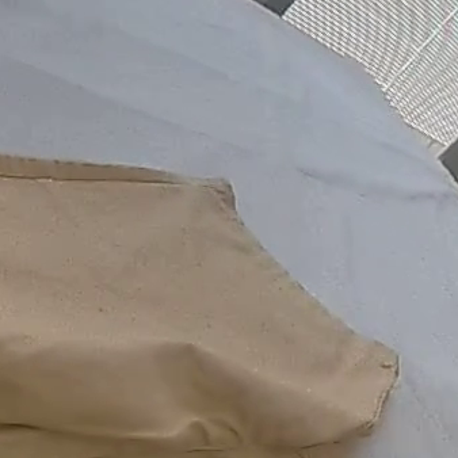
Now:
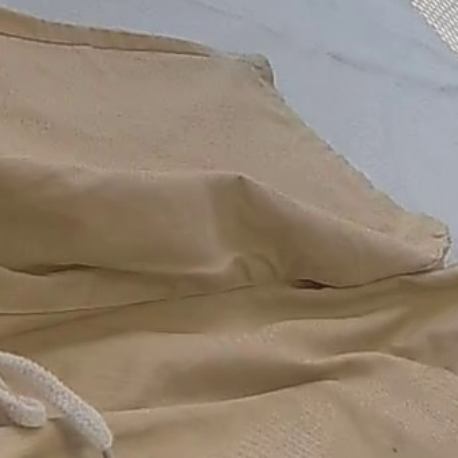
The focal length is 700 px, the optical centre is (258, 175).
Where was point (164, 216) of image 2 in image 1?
[101, 376]
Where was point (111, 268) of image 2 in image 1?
[50, 424]
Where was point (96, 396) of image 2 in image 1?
out of view
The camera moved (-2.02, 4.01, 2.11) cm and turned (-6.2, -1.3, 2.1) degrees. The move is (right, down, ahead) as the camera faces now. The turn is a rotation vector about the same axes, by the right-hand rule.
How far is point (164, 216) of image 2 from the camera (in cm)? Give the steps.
Match in image 1: (101, 376)
Lens distortion: too large to triangulate
Depth ≈ 27.7 cm
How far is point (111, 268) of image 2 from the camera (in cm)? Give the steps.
Match in image 1: (50, 424)
Lens distortion: too large to triangulate
Depth ≈ 26.5 cm
